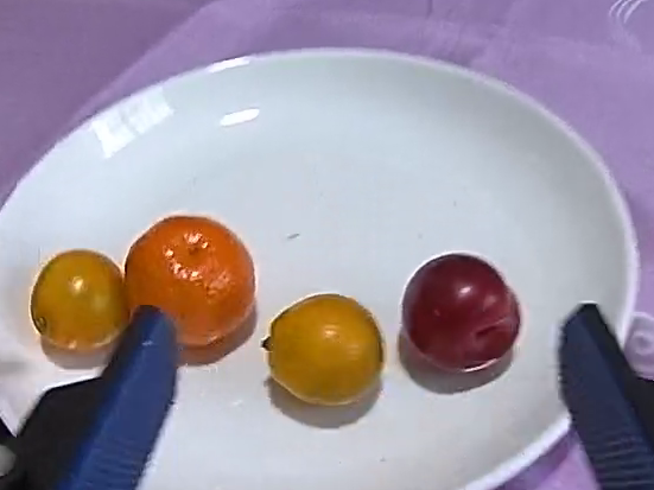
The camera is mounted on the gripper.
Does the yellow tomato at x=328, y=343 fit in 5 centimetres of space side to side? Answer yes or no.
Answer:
Yes.
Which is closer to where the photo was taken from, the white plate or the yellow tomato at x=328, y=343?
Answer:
The yellow tomato.
